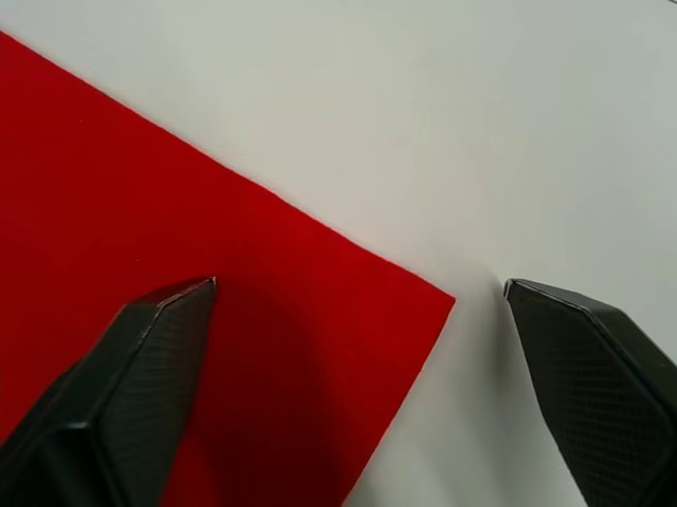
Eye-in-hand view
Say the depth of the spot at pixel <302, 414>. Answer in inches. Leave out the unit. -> 3.8
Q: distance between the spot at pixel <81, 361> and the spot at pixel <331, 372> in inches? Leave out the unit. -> 2.2
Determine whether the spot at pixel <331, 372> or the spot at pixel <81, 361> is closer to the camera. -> spot at pixel <81, 361>
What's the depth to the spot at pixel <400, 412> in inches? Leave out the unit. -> 3.9
